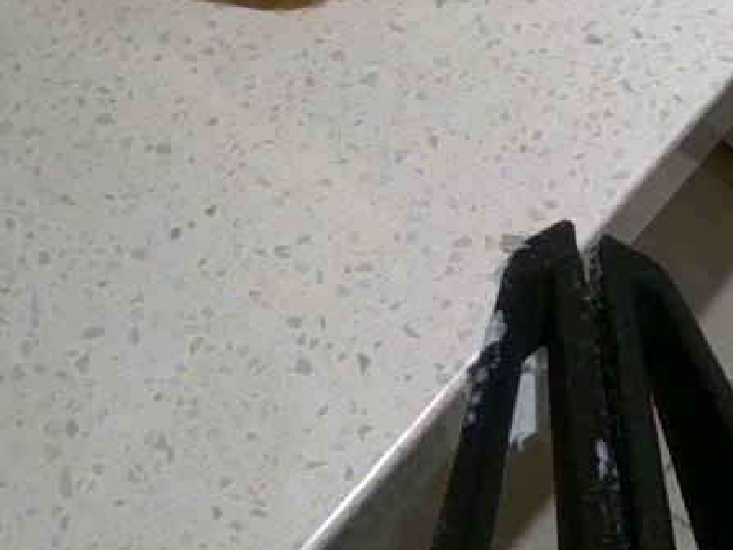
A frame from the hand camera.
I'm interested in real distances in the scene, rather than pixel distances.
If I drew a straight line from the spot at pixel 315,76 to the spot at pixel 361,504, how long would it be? Around 124 mm
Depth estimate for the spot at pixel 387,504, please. Around 266 mm
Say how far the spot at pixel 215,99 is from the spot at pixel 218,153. Around 18 mm
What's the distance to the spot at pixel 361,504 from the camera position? Around 255 mm
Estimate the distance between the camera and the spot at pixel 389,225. Around 286 mm
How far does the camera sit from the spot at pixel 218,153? Around 302 mm
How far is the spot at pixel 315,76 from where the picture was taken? Around 310 mm
